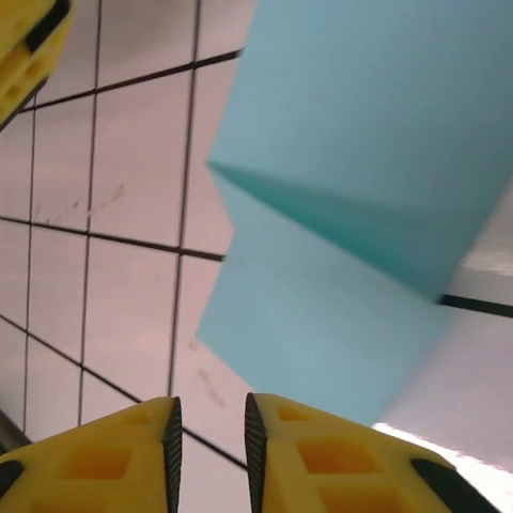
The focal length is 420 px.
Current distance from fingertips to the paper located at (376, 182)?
Something like 0.11 m.

